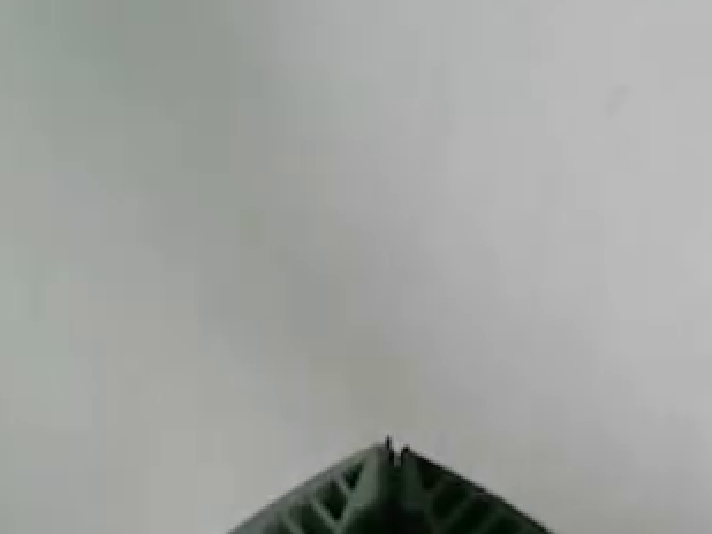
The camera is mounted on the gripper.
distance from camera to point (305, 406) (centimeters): 30.2
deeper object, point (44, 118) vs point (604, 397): point (44, 118)
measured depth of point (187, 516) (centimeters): 31.5
